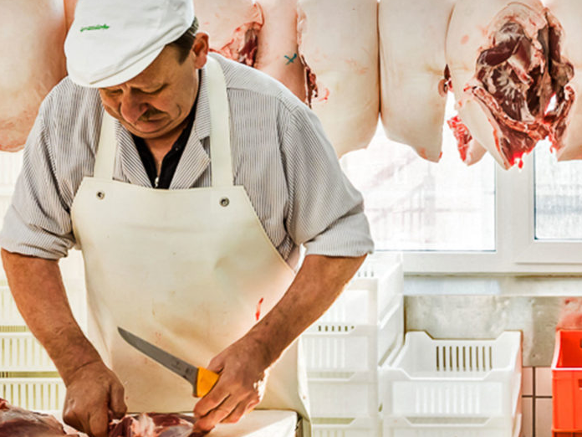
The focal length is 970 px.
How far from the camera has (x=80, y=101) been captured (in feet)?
5.98

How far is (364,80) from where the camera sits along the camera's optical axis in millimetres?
2161

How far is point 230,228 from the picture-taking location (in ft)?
5.89

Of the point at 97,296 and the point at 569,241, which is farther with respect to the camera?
the point at 569,241

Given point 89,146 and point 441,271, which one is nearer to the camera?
point 89,146

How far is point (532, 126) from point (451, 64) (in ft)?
0.72

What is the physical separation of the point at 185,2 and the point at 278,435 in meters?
0.74

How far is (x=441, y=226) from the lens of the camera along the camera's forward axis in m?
4.09

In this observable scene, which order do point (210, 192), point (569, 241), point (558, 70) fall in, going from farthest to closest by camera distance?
point (569, 241), point (558, 70), point (210, 192)

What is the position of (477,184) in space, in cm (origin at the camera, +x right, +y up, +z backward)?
(78, 14, -406)

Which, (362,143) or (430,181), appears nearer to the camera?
(362,143)

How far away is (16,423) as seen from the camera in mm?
1587

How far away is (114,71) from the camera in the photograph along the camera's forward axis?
59.5 inches

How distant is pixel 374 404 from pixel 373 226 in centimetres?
116

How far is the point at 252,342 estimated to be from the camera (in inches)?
64.8

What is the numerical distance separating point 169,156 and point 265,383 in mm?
448

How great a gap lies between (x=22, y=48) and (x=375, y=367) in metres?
1.54

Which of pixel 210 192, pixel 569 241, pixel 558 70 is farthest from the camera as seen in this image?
pixel 569 241

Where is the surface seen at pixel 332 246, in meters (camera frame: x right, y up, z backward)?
(0.07, -0.05, -1.75)

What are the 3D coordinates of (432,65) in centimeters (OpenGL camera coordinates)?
(31, 34, -214)

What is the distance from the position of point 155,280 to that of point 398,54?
0.75 m

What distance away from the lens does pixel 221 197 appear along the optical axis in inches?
70.3

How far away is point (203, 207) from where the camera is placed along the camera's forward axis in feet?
5.85
